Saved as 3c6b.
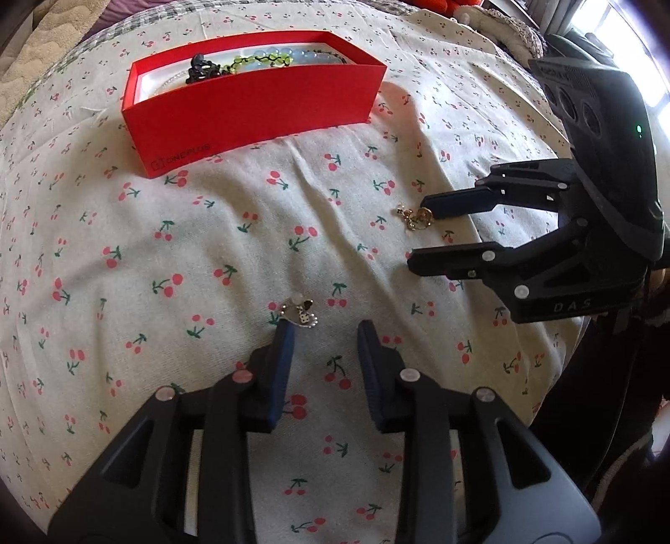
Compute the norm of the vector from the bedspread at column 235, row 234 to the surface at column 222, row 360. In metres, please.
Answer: 0.065
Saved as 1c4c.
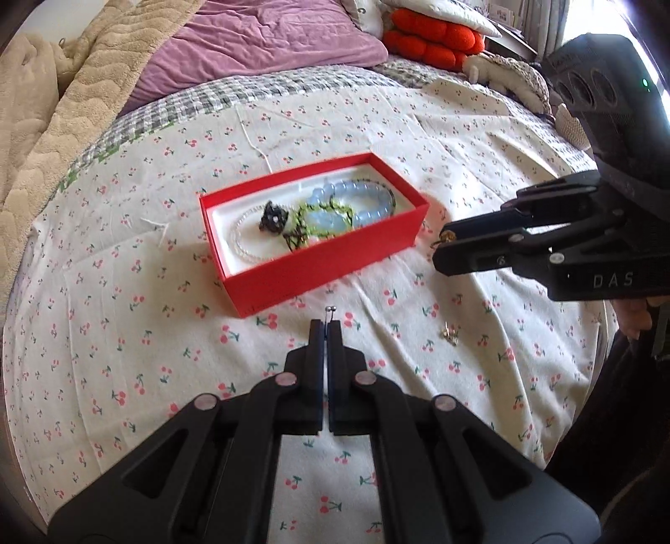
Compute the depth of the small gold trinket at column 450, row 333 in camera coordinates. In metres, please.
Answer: 0.199
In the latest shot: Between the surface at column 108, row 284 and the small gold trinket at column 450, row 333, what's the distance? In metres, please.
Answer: 0.331
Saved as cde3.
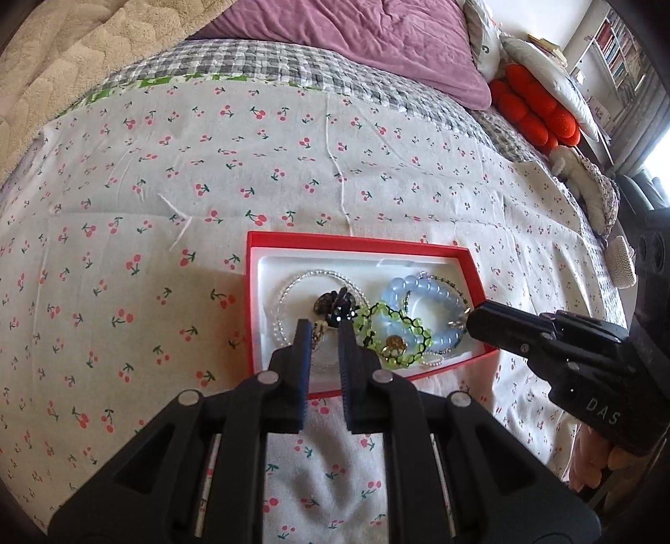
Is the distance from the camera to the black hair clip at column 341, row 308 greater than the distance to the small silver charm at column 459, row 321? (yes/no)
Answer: no
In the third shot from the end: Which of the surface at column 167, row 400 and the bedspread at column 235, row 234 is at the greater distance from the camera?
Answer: bedspread at column 235, row 234
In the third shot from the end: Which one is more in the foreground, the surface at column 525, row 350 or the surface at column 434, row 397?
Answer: surface at column 434, row 397
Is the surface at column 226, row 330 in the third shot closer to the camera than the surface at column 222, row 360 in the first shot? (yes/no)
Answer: no
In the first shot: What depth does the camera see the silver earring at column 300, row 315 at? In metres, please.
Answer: 0.121
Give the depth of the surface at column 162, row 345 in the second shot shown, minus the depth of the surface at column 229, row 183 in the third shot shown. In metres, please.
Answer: -0.034
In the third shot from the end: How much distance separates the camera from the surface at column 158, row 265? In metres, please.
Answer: 0.113
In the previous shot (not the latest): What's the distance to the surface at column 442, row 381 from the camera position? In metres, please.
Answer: 0.170
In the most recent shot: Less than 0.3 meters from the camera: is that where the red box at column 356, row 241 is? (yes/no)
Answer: yes
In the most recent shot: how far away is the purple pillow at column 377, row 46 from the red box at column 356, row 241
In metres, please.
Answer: 0.521
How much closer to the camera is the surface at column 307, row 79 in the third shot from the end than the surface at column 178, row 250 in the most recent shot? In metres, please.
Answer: 0.037
